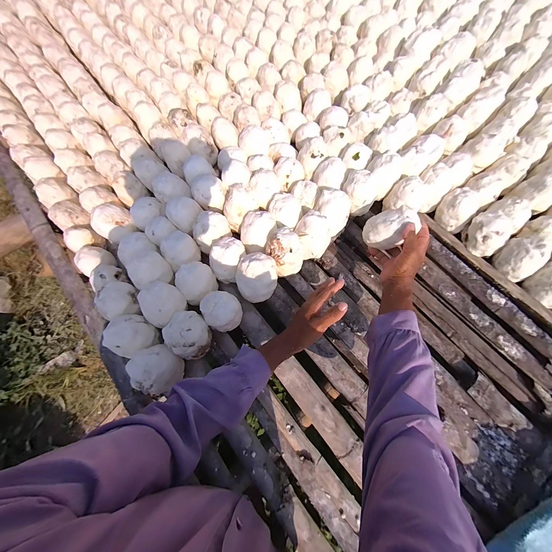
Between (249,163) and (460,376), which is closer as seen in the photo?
(460,376)

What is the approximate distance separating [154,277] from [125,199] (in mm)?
247

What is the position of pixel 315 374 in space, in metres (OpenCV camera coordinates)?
(0.087, 0.215, 0.511)

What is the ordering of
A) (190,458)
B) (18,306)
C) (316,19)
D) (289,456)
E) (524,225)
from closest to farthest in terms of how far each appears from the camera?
(190,458) < (289,456) < (524,225) < (316,19) < (18,306)

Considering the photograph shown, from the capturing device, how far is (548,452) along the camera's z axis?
412 millimetres

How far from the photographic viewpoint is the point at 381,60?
687 millimetres

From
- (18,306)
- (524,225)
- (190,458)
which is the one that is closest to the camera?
(190,458)

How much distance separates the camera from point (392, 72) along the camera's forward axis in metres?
0.661

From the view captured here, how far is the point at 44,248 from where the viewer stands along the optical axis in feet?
1.851

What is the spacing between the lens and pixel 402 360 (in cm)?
34.0

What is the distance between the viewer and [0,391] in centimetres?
97.5

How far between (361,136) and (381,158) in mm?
118

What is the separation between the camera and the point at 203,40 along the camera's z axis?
71.4 centimetres

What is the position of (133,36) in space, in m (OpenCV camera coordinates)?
(-0.445, -0.748, 0.735)

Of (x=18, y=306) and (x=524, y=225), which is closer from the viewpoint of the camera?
(x=524, y=225)

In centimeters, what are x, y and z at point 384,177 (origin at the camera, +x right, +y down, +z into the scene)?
(25.0, -22.8, 54.5)

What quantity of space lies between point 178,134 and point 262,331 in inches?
21.56

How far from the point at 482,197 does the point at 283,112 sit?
0.556 m

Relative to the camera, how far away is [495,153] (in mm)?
551

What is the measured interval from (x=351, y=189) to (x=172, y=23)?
817 mm

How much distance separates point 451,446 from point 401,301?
0.277 metres

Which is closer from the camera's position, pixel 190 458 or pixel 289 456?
pixel 190 458

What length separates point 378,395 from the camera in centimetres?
32.6
